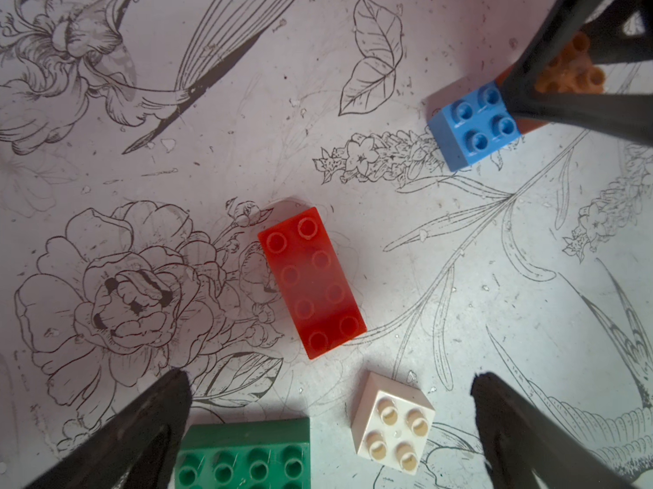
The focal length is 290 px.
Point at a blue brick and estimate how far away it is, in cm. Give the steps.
Position in the image: (474, 125)
Edges: (458, 100), (488, 155)
Span in the image = √((488 - 458)² + (155 - 100)²) = 63 px
Actual span ≈ 3.0 cm
Distance from the camera = focal length × actual span / span in the image = 290 × 3.0 / 63 = 13.8 cm
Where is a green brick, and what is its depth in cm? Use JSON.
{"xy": [255, 455], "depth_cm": 14.1}
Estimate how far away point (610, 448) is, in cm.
17.4
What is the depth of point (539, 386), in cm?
17.2
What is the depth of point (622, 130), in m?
0.094
